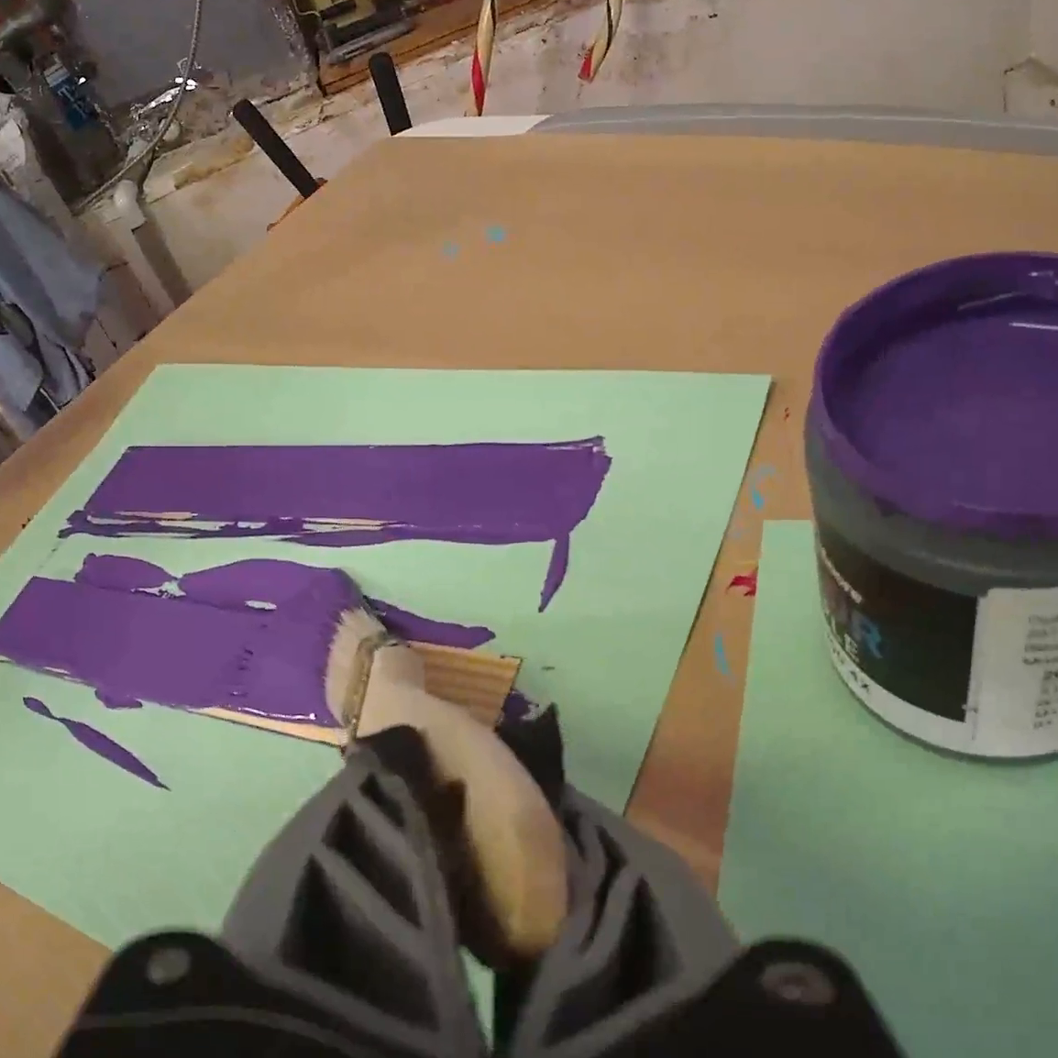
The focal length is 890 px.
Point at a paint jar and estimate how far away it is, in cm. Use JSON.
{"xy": [1021, 422], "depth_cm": 15.0}
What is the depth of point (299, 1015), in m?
0.071
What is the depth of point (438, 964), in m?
0.082
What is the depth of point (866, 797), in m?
0.180
